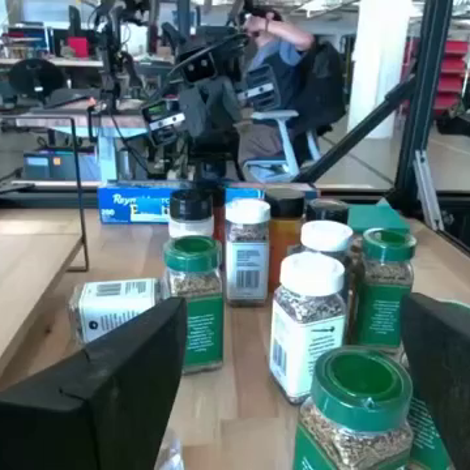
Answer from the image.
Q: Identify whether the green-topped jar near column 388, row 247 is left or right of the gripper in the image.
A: right
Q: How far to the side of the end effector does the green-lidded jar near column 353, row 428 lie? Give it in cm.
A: right: 3.1 cm
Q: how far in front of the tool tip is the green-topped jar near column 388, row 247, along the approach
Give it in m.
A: 0.224 m
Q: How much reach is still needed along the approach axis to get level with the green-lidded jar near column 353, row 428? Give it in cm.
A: 4.5 cm
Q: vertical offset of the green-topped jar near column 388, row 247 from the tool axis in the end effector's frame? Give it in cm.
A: down: 6.9 cm
